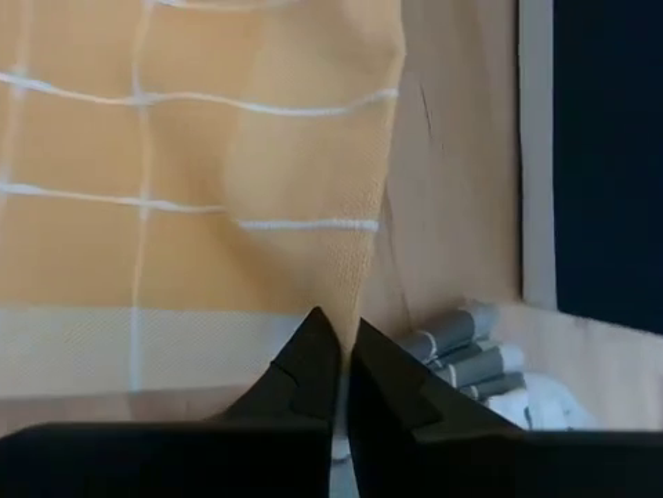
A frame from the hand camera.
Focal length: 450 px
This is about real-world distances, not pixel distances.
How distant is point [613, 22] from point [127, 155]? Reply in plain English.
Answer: As the crow flies, point [127, 155] to point [613, 22] is 222 millimeters.
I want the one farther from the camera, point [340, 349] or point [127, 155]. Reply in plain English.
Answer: Between point [340, 349] and point [127, 155], the one lying at greater depth is point [127, 155].
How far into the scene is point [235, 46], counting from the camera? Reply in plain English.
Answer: From the lens, point [235, 46] is about 164 millimeters away.
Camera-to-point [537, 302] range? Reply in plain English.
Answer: In this image, the depth of point [537, 302] is roughly 263 millimeters.
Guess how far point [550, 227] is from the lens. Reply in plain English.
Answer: From where the picture was taken, point [550, 227] is about 252 millimeters away.
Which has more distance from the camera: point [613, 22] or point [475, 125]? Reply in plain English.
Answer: Seen from the camera, of point [475, 125] and point [613, 22] the further one is point [475, 125].
